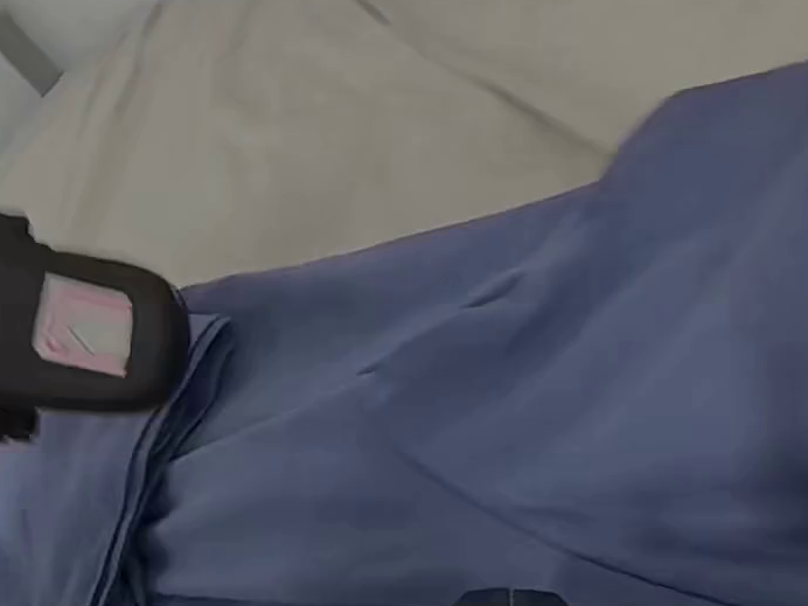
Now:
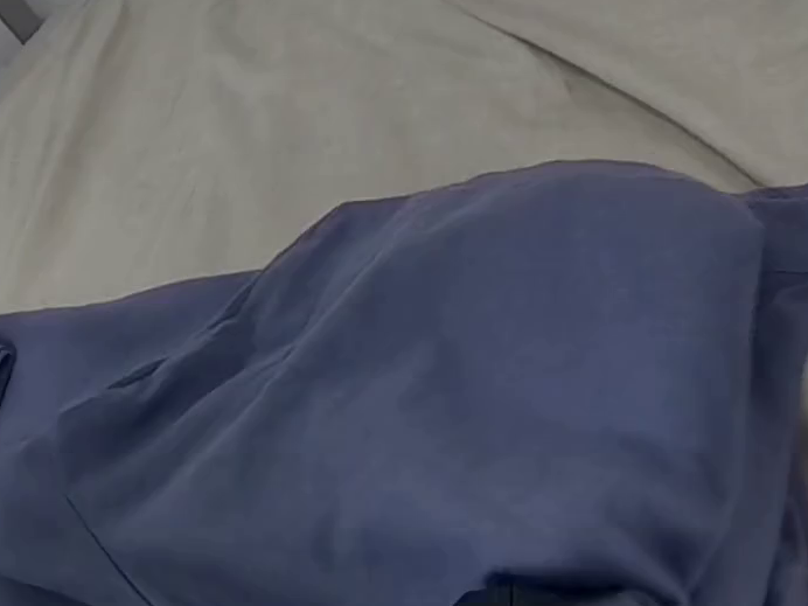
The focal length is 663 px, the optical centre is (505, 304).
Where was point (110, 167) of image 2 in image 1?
[123, 220]
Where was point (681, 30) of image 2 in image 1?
[640, 71]
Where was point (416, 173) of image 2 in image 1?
[396, 221]
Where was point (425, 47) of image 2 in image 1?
[407, 99]
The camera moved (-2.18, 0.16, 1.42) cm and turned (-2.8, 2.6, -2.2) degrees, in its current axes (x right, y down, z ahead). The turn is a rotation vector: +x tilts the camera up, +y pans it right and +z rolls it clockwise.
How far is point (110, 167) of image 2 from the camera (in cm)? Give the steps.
Same point in image 1: (123, 220)
Lens distortion: too large to triangulate
Depth ~ 39.4 cm
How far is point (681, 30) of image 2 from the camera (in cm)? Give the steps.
Same point in image 1: (640, 71)
Lens distortion: too large to triangulate
Depth ~ 24.2 cm
